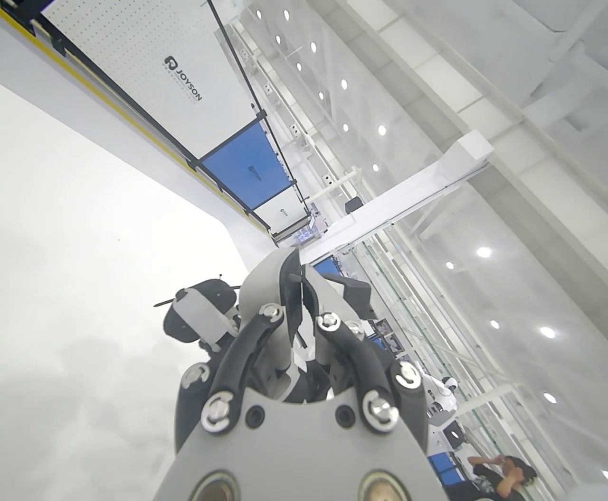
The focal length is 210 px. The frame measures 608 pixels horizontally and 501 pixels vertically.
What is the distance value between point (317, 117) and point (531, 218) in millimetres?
4532

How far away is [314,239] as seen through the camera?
389.4 centimetres

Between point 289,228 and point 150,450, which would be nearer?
point 150,450

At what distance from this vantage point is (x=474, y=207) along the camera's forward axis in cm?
321.4

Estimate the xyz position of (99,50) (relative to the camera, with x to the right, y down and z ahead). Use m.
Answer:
(-1.105, -1.140, 1.187)

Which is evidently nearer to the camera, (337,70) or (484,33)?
(484,33)

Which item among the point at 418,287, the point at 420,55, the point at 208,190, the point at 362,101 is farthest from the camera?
the point at 418,287

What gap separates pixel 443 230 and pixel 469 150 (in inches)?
71.66

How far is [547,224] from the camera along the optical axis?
2.514m

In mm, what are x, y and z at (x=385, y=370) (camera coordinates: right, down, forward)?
(29, 38, 70)

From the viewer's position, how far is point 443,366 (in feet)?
15.079

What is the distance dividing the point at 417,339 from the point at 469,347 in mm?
918

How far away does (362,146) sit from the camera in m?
4.656

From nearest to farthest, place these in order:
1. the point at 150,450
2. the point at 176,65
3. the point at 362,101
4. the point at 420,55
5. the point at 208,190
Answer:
the point at 150,450 → the point at 176,65 → the point at 208,190 → the point at 420,55 → the point at 362,101

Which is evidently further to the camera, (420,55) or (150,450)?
(420,55)

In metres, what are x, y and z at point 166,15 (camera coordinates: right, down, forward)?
(-0.727, -1.334, 1.185)

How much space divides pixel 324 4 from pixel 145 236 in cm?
572.7

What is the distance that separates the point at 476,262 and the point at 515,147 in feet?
5.975

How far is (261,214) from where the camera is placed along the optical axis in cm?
326.4

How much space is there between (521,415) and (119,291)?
621.1 centimetres

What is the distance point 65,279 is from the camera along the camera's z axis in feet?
0.759

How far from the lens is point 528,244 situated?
2.749 meters

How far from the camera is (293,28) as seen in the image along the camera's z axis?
14.974 feet
